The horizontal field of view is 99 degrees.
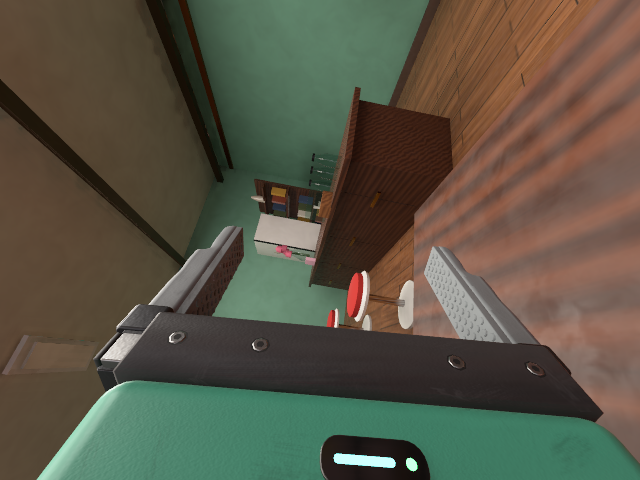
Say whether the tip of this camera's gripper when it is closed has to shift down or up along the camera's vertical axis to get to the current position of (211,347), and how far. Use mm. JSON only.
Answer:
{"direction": "down", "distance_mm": 20}

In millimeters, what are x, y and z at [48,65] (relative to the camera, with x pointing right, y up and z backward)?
(-2454, 1577, -2471)

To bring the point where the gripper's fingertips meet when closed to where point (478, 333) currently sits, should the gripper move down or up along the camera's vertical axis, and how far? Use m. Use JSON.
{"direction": "down", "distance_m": 0.031}

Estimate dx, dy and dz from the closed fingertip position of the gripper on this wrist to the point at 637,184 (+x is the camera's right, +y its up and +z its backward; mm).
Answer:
(232, 49, -44)

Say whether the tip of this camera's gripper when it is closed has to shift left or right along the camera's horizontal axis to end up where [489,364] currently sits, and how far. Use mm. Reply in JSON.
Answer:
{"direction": "right", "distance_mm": 34}

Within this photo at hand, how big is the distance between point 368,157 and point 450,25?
1.947 meters

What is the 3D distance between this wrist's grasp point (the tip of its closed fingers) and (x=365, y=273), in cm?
231.3

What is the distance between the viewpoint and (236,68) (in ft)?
14.748

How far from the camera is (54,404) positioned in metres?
3.231

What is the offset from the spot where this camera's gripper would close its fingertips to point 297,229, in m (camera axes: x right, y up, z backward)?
(-0.468, 0.220, -5.402)

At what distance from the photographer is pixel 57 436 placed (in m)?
3.366

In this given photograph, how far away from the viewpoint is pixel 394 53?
391.5 cm

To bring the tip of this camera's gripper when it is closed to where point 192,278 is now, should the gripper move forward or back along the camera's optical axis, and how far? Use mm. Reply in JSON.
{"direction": "back", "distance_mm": 55}

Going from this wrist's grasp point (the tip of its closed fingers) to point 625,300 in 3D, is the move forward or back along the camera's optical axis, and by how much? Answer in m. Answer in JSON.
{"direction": "forward", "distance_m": 0.037}

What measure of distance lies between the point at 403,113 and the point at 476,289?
101.42 inches

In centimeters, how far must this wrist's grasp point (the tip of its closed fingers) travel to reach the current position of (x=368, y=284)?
221.6

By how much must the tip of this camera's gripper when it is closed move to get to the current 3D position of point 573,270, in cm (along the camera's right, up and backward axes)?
(21.7, -2.1, -8.1)

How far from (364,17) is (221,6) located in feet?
6.376

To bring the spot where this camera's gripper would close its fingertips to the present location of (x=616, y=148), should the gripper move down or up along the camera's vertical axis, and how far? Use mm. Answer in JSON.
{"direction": "up", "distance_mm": 83}

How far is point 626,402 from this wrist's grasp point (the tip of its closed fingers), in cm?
23.1
